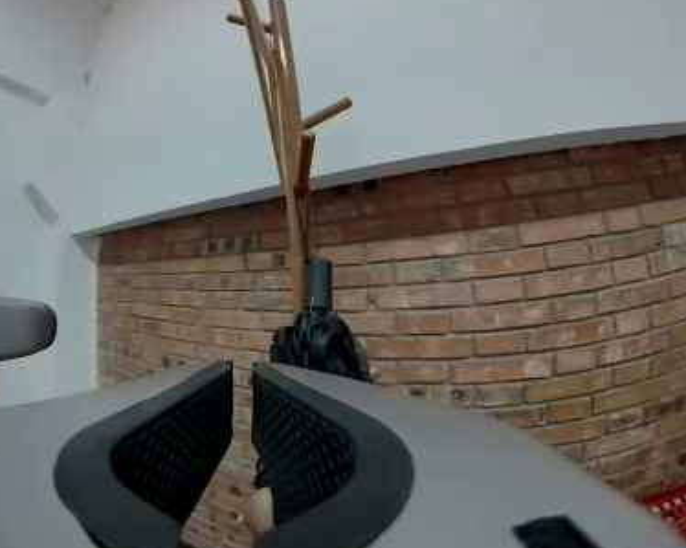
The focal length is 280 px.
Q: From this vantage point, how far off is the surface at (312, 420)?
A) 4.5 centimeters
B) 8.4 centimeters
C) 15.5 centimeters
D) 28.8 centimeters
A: B)
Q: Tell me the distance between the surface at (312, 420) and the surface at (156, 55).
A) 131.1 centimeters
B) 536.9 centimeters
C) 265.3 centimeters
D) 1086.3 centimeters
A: A)
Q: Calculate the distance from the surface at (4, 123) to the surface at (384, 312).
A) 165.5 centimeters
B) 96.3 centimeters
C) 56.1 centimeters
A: A)
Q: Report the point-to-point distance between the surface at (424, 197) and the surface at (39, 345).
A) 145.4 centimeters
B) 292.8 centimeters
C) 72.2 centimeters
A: C)
